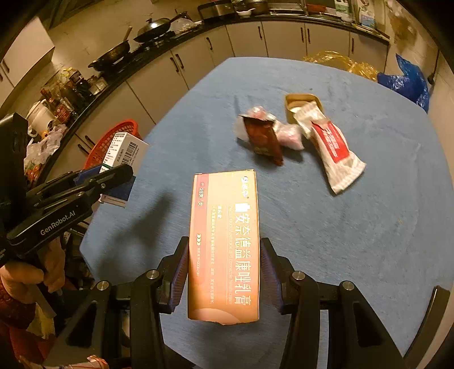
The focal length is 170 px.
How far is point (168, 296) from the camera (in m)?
0.065
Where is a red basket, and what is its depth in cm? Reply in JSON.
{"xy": [96, 155], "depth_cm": 42.2}
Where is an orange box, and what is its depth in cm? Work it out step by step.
Position in the image: (224, 249)
Endpoints: (189, 246), (259, 247)
Size in the image = √((259 − 189)² + (247 − 246)²) = 70 px
True size ≈ 4.5 cm
Depth = focal length × true size / size in the image = 170 × 4.5 / 70 = 10.9 cm
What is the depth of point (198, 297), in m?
0.096
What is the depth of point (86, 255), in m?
0.241
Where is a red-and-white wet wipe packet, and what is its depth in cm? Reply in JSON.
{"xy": [344, 167], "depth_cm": 18.4}
